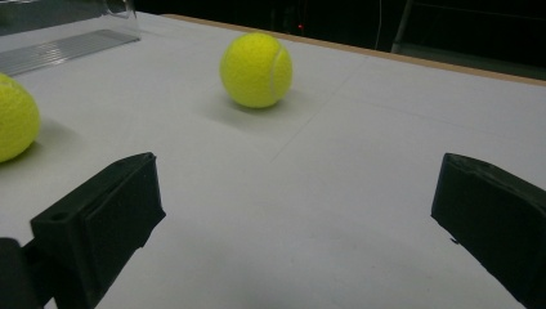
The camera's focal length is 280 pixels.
Operator: Check the photo: how much farther is the spot at pixel [125, 147] than the spot at pixel [368, 205] in millimeters? Use a full sentence.
Robot: Seen from the camera, the spot at pixel [125, 147] lies further off than the spot at pixel [368, 205] by about 38mm.
Operator: Tell me the distance from the viewpoint to the spot at pixel [119, 219]. I need it in millimeters. Use a full sentence.
Robot: In camera coordinates, the spot at pixel [119, 219] has a depth of 69mm.
Operator: Tell me the distance between the camera and the spot at pixel [56, 17]. I need it in millimeters. Use a full sentence.
Robot: From the viewpoint of this photo, the spot at pixel [56, 17] is 337mm away.
Operator: need distance the spot at pixel [111, 46] to the spot at pixel [119, 219]
I need it in millimeters. Use a full sentence.
Robot: The distance of the spot at pixel [111, 46] from the spot at pixel [119, 219] is about 420mm.
Operator: Depth of the spot at pixel [111, 46] minus depth of the spot at pixel [531, 104] in millimeters? Use a full sentence.
Robot: In this image, the spot at pixel [111, 46] is behind the spot at pixel [531, 104] by roughly 100mm.
Operator: The spot at pixel [475, 26] — depth in millimeters? Use a full sentence.
Robot: Relative to the camera, the spot at pixel [475, 26] sits at a depth of 1238mm.
Operator: How far is the spot at pixel [125, 147] to the spot at pixel [368, 205] in millimeters? Use a full sentence.
Robot: Measured point to point, the spot at pixel [125, 147] and the spot at pixel [368, 205] are 184mm apart.
